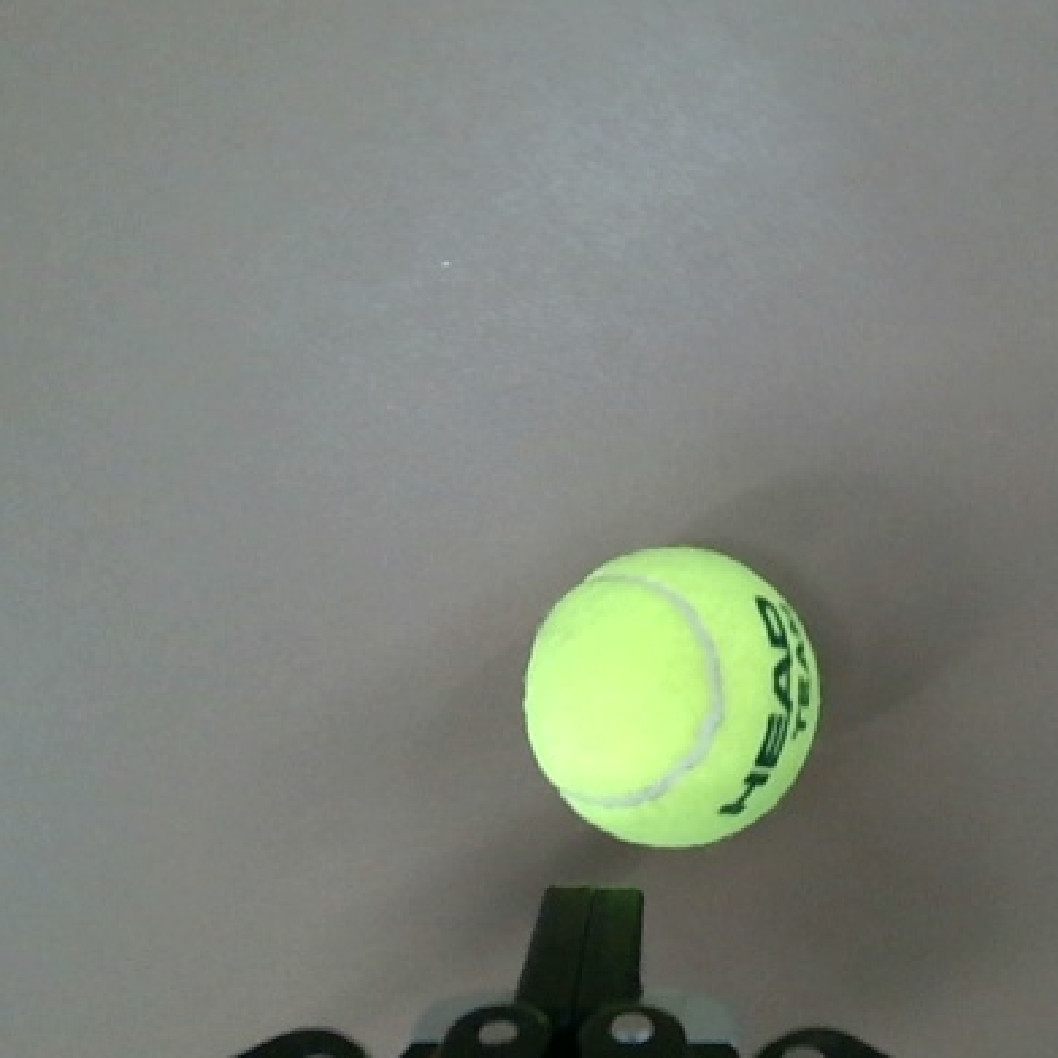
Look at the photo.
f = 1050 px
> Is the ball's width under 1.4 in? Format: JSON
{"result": false}
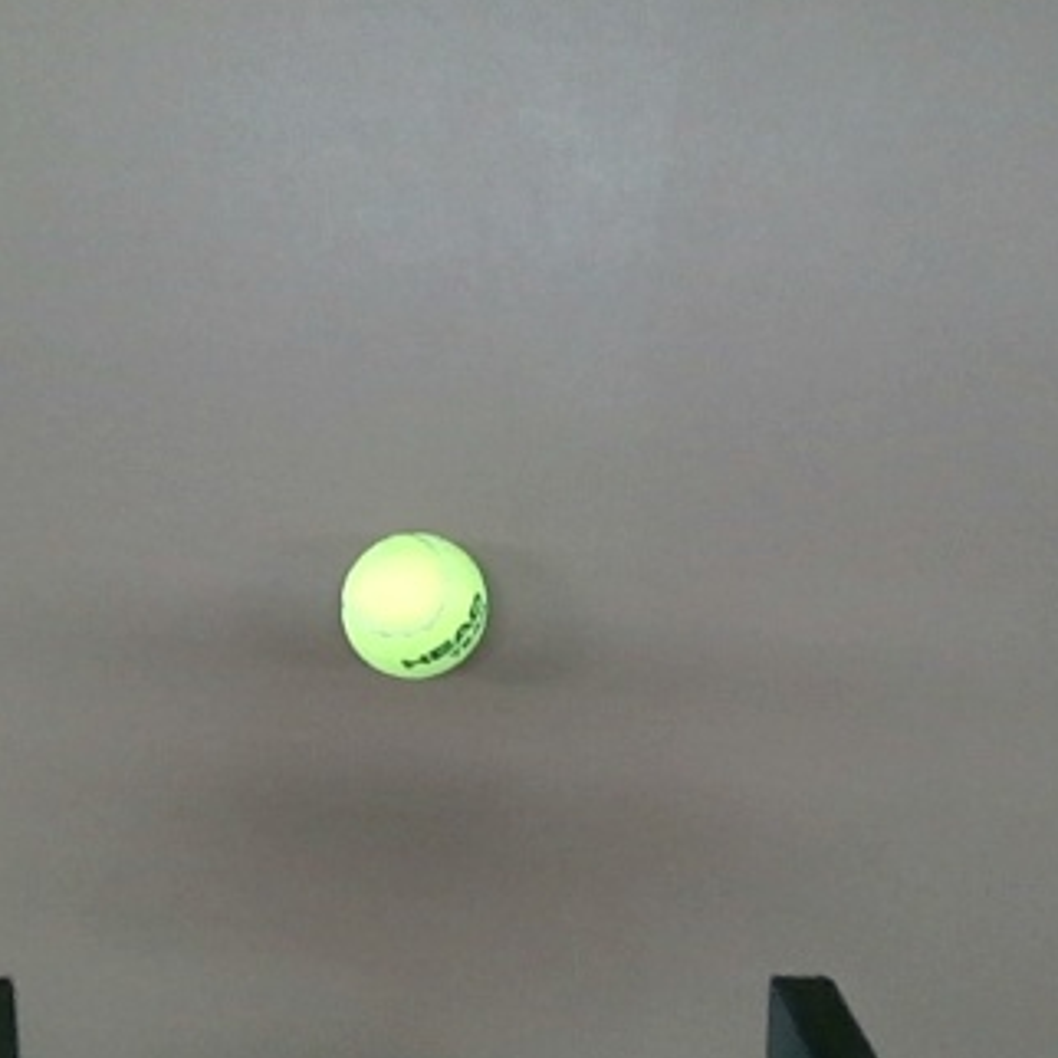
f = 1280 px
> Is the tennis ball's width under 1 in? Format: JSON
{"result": false}
